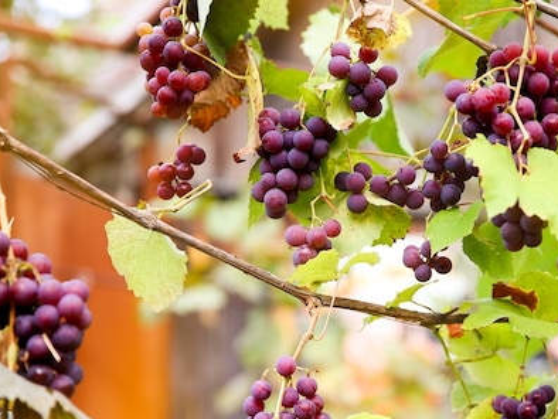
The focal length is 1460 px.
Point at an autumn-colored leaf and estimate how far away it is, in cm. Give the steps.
Pixel: (221, 91)
Endpoints: (198, 129), (245, 47)
Span in pixels = √((245 − 198)² + (129 − 47)²) = 95 px
True span ≈ 7.8 cm
Depth = focal length × true span / span in pixels = 1460 × 7.8 / 95 = 119.9 cm
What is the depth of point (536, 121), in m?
1.120
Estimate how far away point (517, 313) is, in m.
1.201
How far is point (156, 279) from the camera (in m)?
1.187
